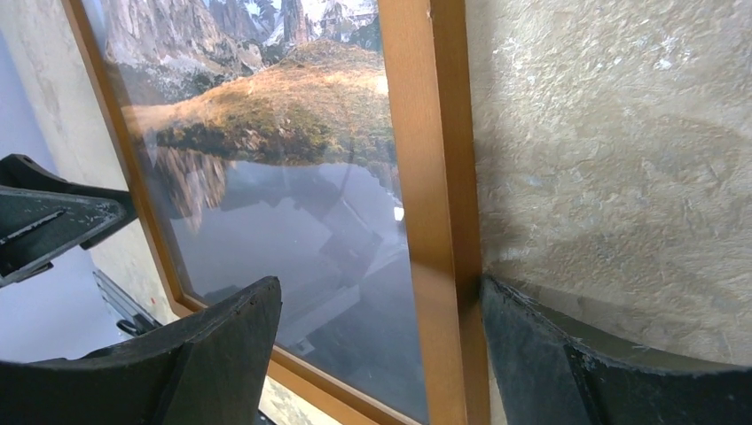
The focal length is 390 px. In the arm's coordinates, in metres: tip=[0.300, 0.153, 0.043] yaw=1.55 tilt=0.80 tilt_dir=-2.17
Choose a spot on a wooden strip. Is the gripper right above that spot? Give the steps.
Wooden strip: pixel (424, 33)
Spot straight below the gripper: (414, 263)
Error right in the picture ≈ 0.007 m
Error up in the picture ≈ 0.088 m
Picture right, in the arm's axes = (cos(yaw), sin(yaw)) = (cos(1.55), sin(1.55)) = (0.021, 1.000)
Picture up, in the arm's axes = (-sin(yaw), cos(yaw)) = (-1.000, 0.021)
Move = error right × picture right + error up × picture up = 0.007 × (0.021, 1.000) + 0.088 × (-1.000, 0.021) = (-0.088, 0.009) m
Goal = tip + move = (0.300, 0.153) + (-0.088, 0.009) = (0.212, 0.162) m
Length of the move = √((-0.088)² + 0.009²) = 0.088 m
Lined up (within 0.02 m)? 0.088 ≥ 0.02, so no
